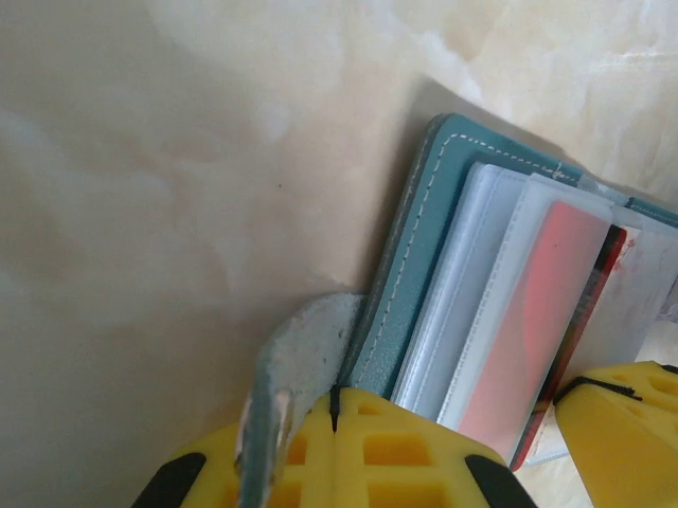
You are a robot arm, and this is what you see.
Which of the spot at (117, 412) and the spot at (450, 276) is at the front, depth-wise?
Answer:
The spot at (117, 412)
Work out how far the spot at (313, 254) is from the camera's viewpoint. (Unit: inches)
Answer:
3 in
Quick check: how far is the spot at (57, 411) from the spot at (263, 97)? (Unit: inches)
Answer:
2 in
How far is the spot at (117, 412) away from the spot at (404, 445)? (Unit: inches)
Answer:
2 in
Please tell me the depth of the spot at (241, 334) as seen from the camera. (Unit: inches)
Answer:
3 in
